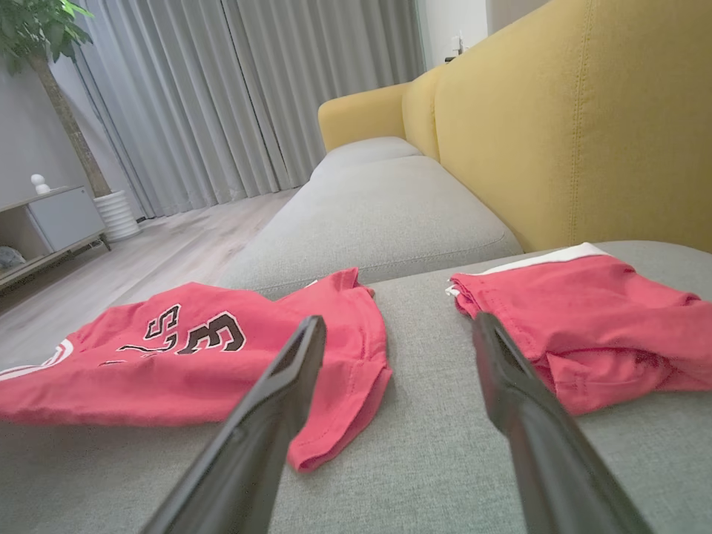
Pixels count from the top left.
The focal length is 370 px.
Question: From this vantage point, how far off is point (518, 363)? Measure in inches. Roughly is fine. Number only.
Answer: 3

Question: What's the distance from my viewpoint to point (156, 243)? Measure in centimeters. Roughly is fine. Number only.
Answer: 278

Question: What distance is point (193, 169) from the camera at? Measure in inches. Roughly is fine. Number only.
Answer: 146

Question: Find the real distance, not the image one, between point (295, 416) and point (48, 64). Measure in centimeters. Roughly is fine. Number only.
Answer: 385

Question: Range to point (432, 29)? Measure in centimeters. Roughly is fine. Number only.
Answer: 269

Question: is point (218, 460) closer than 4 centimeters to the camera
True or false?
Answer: false

